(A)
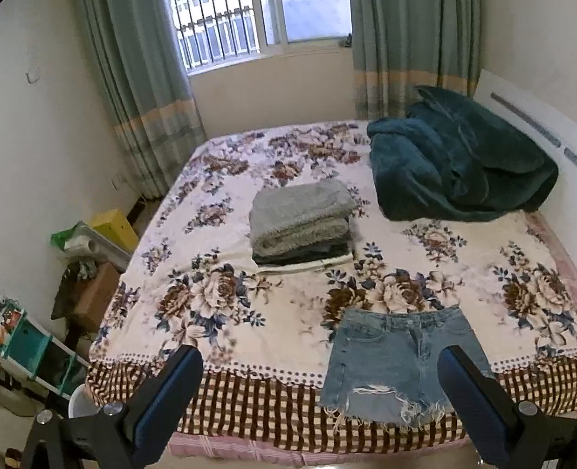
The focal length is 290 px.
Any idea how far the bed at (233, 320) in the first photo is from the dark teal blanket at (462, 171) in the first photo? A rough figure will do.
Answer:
~0.98 meters
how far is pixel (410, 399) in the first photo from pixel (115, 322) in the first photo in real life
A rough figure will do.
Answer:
~1.08 meters
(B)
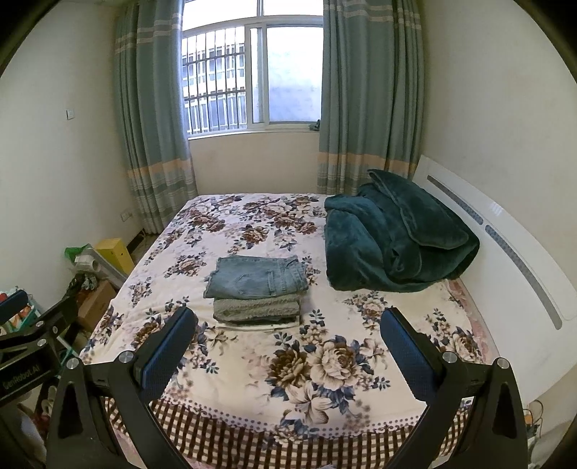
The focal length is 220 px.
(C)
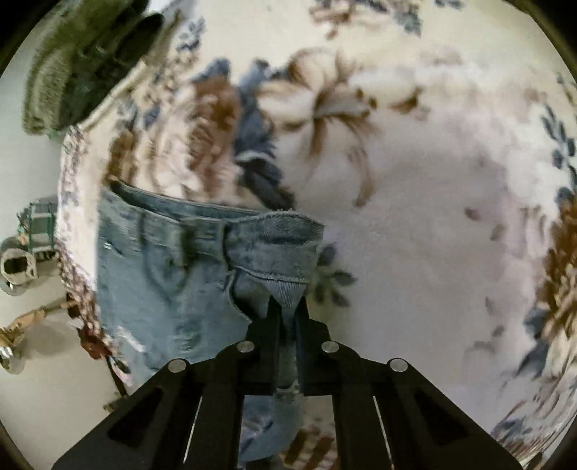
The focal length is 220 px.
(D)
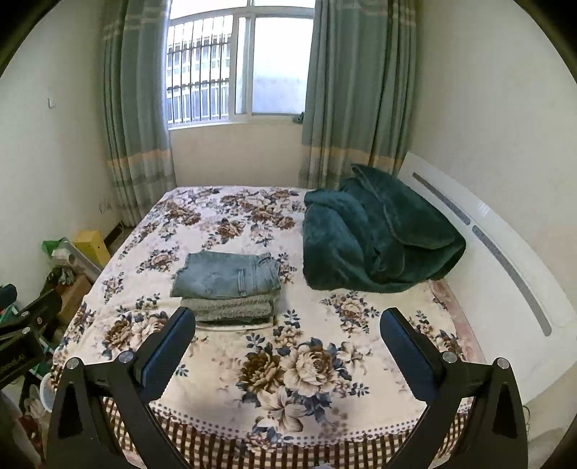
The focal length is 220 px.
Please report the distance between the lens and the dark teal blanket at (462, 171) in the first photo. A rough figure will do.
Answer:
~0.93 meters
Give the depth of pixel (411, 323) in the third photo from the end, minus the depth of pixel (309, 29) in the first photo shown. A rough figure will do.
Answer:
-0.90 meters
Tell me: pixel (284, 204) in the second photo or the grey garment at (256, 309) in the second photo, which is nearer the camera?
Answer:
the grey garment at (256, 309) in the second photo
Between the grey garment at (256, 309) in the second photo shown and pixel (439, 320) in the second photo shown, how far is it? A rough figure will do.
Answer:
~0.84 meters
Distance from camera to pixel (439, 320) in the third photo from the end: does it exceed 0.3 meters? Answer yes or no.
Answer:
yes
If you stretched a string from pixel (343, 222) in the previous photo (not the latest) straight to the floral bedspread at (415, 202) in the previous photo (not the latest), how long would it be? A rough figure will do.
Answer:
~0.04 meters
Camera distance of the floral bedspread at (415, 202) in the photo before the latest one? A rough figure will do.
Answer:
~0.10 meters
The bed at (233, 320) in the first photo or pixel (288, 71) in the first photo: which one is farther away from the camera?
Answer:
pixel (288, 71) in the first photo
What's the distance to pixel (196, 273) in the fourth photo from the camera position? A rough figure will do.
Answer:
~0.69 meters
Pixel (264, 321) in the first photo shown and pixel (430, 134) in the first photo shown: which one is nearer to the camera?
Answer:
pixel (264, 321) in the first photo shown
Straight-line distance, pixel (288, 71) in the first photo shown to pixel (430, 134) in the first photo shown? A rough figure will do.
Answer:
~1.19 meters
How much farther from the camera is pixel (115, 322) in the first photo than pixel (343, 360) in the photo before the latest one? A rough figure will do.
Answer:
0.90 meters
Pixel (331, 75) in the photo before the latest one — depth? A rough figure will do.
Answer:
~0.11 meters
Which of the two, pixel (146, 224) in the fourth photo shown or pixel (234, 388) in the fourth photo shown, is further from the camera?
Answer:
pixel (146, 224) in the fourth photo shown
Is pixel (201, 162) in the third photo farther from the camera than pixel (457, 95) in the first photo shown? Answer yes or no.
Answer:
no
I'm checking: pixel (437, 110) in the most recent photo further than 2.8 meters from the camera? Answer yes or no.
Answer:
no
